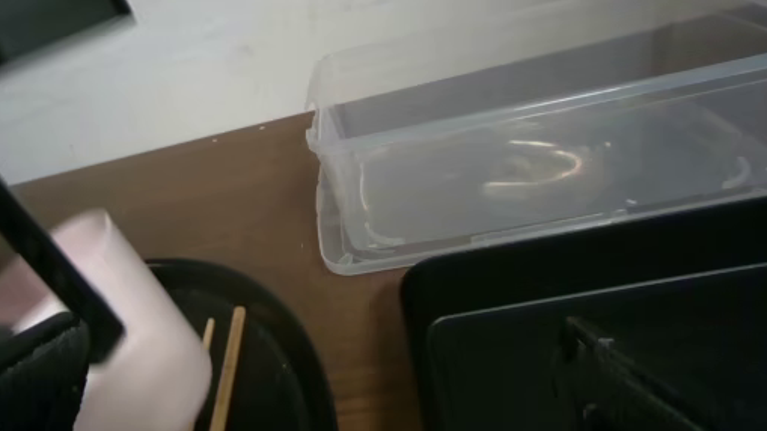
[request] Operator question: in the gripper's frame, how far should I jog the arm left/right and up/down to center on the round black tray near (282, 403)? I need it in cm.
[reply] left: 2.0 and down: 16.4
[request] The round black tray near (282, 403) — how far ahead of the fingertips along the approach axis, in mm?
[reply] 119
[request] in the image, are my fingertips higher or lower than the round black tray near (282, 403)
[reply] higher
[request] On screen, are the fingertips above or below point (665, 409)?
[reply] above
